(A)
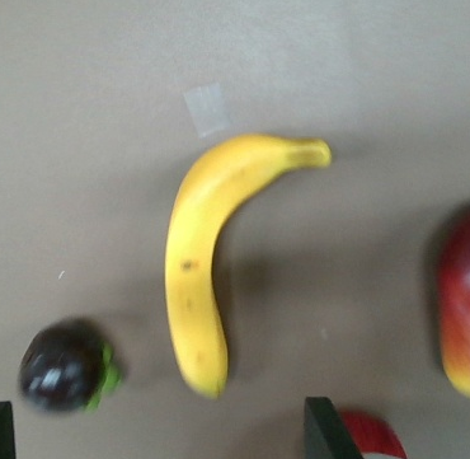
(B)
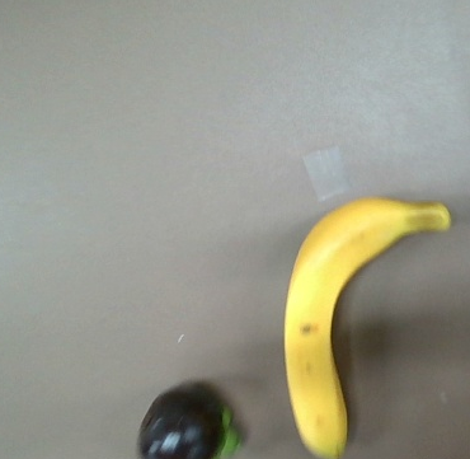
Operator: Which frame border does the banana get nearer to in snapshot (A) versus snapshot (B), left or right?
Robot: Left.
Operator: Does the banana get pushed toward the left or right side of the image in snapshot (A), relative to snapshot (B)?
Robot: Left.
